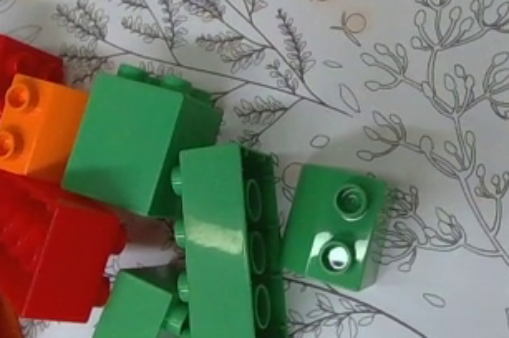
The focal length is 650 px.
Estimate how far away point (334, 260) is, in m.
0.178
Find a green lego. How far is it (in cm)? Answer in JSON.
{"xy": [335, 232], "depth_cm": 18.0}
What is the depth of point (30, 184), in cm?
19.6
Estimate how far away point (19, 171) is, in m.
0.206
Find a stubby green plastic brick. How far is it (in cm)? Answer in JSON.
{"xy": [143, 120], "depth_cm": 19.5}
